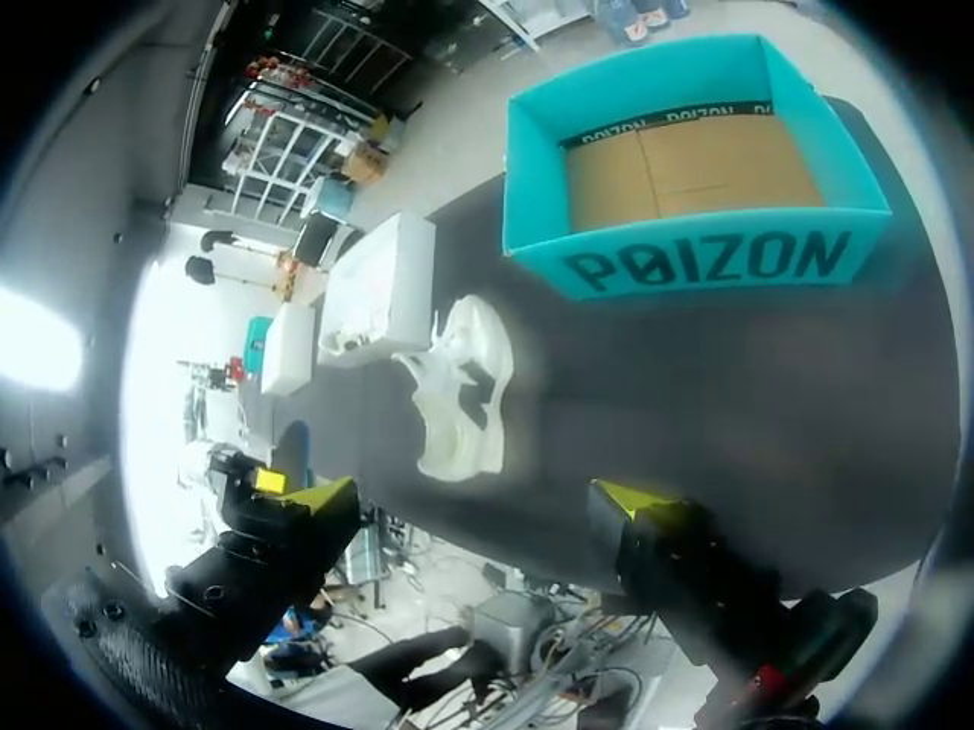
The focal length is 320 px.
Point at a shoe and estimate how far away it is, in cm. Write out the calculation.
Location: (461, 376)
Edge pixels: (446, 324), (479, 472)
Size in pixels = sqrt((479 - 446)^2 + (472 - 324)^2) = 152 px
Real size: about 23.3 cm
Depth = focal length * real size / size in pixels = 320 * 23.3 / 152 = 49.1 cm
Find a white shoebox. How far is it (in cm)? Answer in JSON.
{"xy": [376, 315], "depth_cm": 64.3}
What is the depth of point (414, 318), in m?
0.612
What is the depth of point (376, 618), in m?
1.999
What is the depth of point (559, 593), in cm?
97.7
